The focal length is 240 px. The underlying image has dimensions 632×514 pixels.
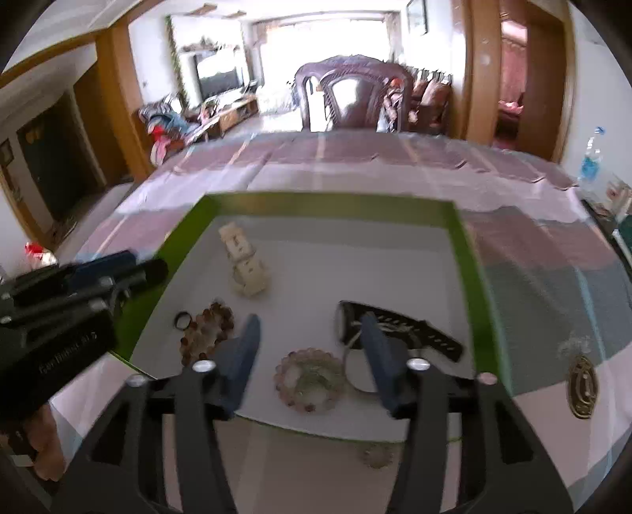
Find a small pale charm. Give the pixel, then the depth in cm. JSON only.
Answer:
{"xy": [377, 455], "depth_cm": 12.7}

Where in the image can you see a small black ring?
(183,320)

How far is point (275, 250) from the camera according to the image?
0.912ft

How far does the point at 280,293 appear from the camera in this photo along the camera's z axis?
0.238m

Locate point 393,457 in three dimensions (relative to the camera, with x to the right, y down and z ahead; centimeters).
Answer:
(5.8, 14.3, 12.3)

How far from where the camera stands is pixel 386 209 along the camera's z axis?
0.227 meters

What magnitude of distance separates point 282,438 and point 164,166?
693mm

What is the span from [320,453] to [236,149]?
2.049ft

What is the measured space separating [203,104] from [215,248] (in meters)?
3.748

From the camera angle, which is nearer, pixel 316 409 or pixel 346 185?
pixel 316 409

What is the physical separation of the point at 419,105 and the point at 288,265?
242.9 cm

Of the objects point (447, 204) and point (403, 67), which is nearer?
point (447, 204)

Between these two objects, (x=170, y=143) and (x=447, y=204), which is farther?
(x=170, y=143)

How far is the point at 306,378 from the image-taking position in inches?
6.84

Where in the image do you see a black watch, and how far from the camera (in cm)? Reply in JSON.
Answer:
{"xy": [399, 328], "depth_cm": 16.7}

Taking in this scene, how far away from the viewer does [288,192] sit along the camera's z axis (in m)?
0.237

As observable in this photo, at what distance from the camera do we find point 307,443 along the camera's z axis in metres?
0.140

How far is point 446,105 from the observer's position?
1757mm

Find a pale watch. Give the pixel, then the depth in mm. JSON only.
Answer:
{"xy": [245, 265], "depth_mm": 205}

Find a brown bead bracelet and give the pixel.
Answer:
(207, 328)

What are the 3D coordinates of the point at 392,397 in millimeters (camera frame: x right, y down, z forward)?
(26, 46, 67)

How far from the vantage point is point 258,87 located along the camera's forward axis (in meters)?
4.236

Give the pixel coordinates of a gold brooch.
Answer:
[583, 386]
